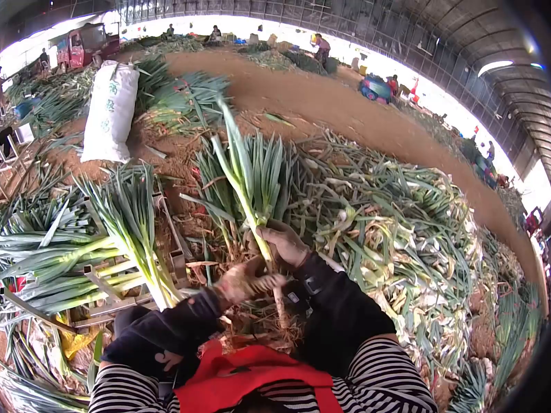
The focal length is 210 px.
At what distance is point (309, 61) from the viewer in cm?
411.7

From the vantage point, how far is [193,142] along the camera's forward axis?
146.6cm

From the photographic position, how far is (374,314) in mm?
338

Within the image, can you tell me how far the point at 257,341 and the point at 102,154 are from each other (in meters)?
1.498

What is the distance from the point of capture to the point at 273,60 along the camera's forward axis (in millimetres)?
4018

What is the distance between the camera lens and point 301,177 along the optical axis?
1432 mm

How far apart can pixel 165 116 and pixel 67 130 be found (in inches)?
48.07

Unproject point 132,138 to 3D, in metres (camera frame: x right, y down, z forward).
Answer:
(-1.067, -0.522, 1.271)

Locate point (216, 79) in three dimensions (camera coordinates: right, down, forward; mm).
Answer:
(-527, -1212, 1690)

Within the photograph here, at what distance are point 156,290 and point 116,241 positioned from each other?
0.265 metres

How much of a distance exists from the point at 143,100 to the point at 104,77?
17.13 inches

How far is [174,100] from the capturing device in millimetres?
1439

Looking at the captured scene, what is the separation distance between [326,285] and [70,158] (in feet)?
6.325

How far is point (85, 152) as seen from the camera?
1034 millimetres

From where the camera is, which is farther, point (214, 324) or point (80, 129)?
point (80, 129)

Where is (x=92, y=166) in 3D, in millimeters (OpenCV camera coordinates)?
(-1308, -295, 1080)

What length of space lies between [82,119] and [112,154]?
125.8 centimetres

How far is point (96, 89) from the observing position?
0.907m

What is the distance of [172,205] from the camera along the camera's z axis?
3.473 feet
